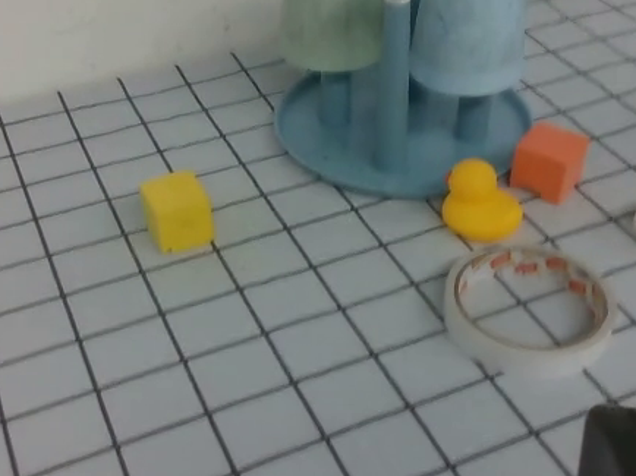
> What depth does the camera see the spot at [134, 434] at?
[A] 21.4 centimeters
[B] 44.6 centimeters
B
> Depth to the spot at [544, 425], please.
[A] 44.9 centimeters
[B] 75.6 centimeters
A
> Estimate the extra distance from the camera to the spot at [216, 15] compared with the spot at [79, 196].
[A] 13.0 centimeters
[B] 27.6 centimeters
A
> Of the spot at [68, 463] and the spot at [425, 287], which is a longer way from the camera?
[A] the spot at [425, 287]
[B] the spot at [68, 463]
A
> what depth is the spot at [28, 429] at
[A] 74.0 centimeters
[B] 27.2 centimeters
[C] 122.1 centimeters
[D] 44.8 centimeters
D
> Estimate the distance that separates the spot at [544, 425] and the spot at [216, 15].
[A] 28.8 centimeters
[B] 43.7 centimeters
B
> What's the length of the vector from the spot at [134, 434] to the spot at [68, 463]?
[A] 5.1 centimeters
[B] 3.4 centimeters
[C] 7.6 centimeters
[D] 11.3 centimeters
B
